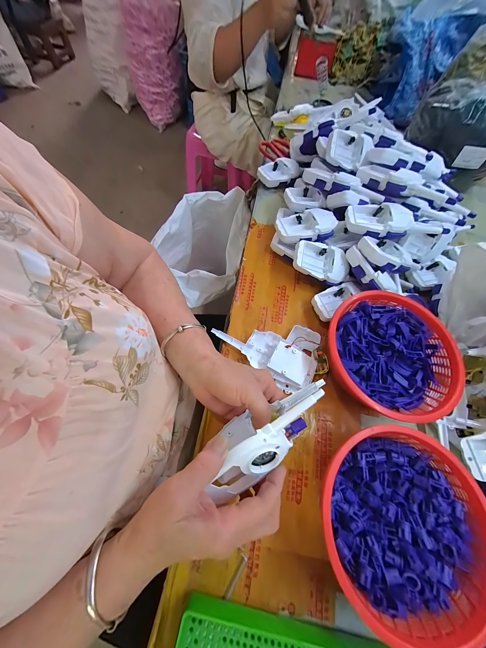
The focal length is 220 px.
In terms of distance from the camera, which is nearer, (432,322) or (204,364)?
(204,364)

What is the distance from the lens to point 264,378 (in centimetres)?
26.6

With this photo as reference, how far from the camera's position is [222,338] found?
35.6cm

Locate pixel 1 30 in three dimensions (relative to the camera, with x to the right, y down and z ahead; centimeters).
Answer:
(-150.4, -182.9, 140.2)

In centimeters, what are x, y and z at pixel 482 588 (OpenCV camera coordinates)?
(23.5, 26.0, 22.1)

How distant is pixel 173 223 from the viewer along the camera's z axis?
554 millimetres

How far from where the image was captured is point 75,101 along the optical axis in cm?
184.0

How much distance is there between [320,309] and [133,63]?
6.576ft

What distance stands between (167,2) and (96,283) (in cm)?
186.4

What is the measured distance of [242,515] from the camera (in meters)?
0.192

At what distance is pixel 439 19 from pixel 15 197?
102.7cm

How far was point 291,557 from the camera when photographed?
0.879 ft

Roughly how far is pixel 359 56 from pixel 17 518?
1.338m

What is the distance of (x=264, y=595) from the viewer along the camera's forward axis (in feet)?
0.829

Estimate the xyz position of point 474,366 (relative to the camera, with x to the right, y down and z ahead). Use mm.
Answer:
(353, 65, 343)

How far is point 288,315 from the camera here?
0.409 metres

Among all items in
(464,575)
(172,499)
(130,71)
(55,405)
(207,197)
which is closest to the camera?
(55,405)

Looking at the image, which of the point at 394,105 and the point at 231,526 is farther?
the point at 394,105

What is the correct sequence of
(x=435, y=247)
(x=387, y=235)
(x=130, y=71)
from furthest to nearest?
1. (x=130, y=71)
2. (x=435, y=247)
3. (x=387, y=235)

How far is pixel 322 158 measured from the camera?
1.578ft

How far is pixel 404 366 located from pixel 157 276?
1.271ft

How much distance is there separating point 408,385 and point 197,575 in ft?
1.168

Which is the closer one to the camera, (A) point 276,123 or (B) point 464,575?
(B) point 464,575
